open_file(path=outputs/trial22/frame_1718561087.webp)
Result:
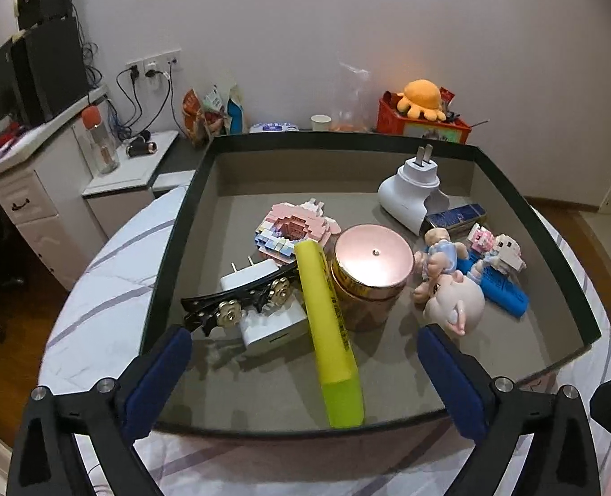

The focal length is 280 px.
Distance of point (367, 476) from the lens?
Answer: 111 mm
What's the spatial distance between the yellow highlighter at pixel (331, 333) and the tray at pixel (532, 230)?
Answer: 199 mm
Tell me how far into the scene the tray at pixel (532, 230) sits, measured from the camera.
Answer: 179 mm
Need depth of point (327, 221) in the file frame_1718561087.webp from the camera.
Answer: 203 mm
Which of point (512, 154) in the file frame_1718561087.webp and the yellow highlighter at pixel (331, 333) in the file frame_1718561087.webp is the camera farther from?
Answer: Point (512, 154) in the file frame_1718561087.webp
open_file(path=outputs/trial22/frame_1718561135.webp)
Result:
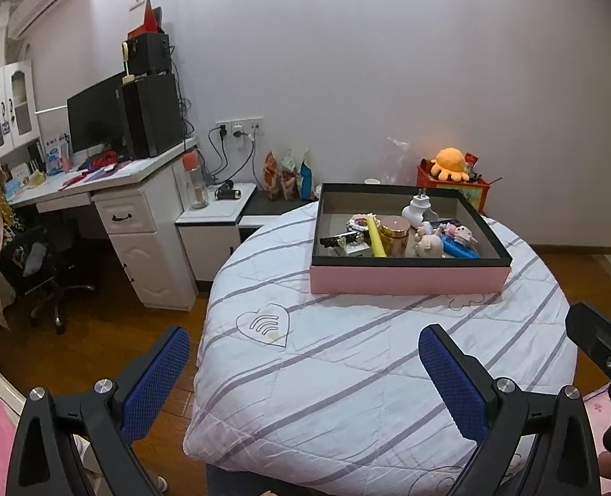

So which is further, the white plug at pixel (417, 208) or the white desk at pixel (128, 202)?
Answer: The white desk
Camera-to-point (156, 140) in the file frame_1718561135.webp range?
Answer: 1011 mm
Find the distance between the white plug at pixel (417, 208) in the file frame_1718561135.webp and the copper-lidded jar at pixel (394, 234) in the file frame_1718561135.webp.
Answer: 114 mm
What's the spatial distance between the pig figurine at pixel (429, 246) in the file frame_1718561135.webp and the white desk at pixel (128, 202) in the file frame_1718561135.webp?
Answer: 1058 mm
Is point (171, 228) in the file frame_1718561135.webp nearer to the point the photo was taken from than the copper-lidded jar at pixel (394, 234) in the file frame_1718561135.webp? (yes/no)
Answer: No
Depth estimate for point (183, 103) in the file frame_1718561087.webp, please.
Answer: 839 mm
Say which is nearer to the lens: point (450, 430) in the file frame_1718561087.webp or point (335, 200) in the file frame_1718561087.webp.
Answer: Point (450, 430) in the file frame_1718561087.webp
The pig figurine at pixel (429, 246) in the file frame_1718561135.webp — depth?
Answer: 354 mm
